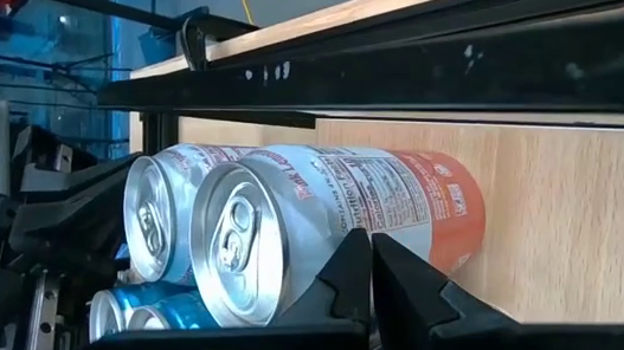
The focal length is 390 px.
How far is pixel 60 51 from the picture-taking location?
294.3 centimetres

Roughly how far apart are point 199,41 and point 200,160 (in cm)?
31.2

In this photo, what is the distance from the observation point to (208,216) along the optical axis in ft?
0.408

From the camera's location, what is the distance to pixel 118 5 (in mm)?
2216

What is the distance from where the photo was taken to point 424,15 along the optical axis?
239 mm

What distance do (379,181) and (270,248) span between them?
46 millimetres

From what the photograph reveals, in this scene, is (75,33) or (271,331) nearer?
(271,331)

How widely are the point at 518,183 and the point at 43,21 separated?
3541 mm

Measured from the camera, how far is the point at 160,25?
2.374 meters

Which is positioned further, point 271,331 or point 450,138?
point 450,138

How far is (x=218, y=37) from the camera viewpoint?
17.27 inches

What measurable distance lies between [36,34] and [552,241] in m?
3.541

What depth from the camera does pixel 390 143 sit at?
0.233m

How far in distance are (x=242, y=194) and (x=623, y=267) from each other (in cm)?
15.0

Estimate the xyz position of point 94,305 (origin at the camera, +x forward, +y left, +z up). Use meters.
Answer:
(0.190, 0.104, -0.063)

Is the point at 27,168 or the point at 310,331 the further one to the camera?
the point at 27,168

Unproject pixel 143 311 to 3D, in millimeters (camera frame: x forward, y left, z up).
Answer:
(150, 64, -52)

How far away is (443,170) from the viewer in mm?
167

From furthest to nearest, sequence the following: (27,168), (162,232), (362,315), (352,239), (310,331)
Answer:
(27,168), (162,232), (352,239), (362,315), (310,331)

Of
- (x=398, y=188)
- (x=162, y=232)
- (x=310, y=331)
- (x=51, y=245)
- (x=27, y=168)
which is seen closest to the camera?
(x=310, y=331)

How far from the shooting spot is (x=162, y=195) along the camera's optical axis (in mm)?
159

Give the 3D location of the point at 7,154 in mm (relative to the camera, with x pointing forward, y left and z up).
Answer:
(752, 563, 38)

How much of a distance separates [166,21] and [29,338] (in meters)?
2.476
